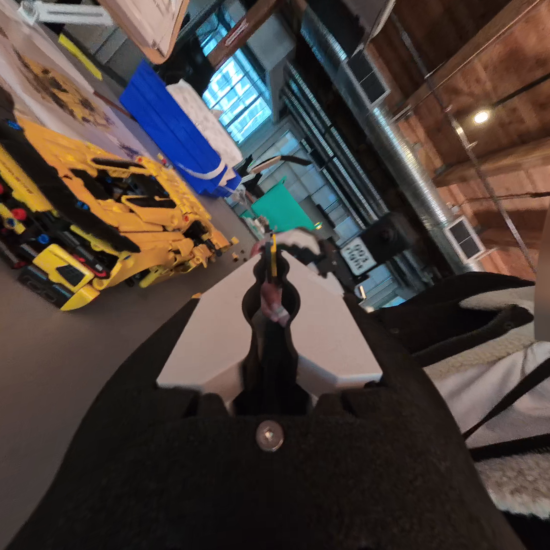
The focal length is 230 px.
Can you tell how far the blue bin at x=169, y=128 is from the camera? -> Approximately 20.9 inches.
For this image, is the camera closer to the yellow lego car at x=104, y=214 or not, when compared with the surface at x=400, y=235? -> Yep
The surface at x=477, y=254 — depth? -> Estimated at 136.6 inches.
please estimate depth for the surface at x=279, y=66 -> It's roughly 193.9 inches from the lens.
